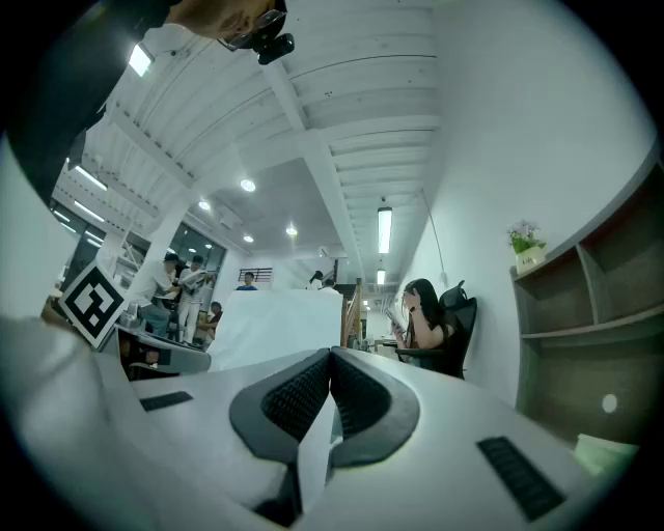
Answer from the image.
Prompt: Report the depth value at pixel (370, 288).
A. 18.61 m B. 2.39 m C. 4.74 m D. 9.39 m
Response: C. 4.74 m

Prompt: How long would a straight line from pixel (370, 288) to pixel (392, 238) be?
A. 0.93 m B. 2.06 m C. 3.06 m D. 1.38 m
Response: B. 2.06 m

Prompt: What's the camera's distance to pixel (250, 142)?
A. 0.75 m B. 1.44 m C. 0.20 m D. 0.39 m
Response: B. 1.44 m

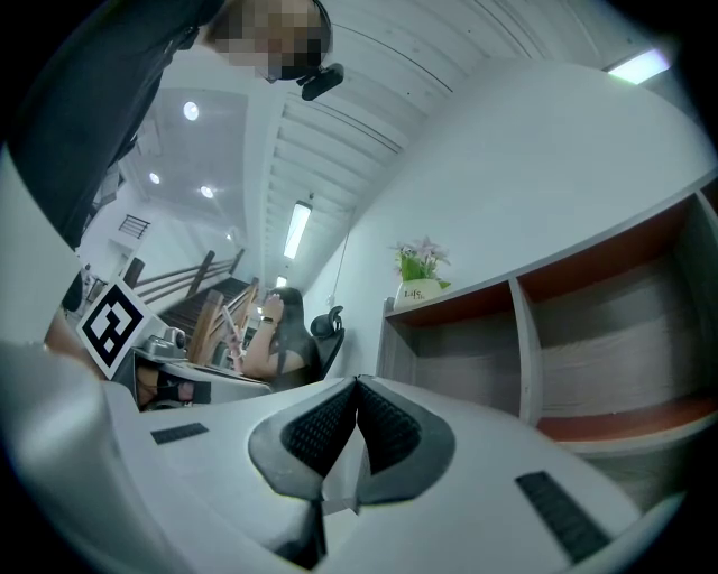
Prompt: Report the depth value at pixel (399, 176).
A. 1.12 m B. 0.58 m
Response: A. 1.12 m

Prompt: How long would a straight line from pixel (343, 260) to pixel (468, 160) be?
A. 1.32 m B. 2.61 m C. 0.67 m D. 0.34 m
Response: A. 1.32 m

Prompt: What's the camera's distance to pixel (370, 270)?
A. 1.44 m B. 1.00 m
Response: B. 1.00 m

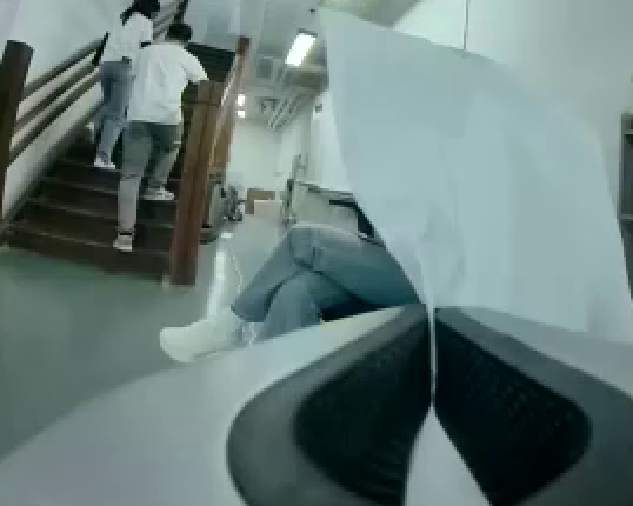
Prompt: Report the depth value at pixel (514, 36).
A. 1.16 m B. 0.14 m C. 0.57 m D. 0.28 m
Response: A. 1.16 m

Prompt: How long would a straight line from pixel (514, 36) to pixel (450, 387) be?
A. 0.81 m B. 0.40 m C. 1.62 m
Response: C. 1.62 m

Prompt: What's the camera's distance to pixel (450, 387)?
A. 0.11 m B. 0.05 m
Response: A. 0.11 m

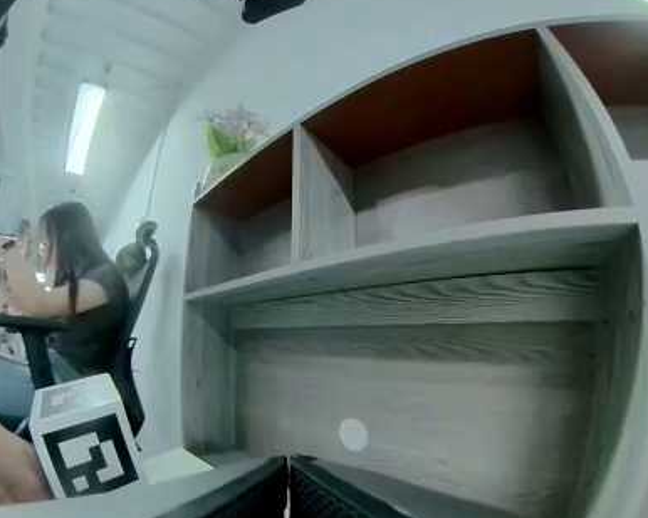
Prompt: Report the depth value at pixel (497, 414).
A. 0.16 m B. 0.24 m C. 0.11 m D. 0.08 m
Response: B. 0.24 m

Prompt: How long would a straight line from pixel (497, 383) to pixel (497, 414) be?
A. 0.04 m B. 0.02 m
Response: A. 0.04 m

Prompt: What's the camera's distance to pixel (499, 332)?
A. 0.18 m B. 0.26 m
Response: B. 0.26 m

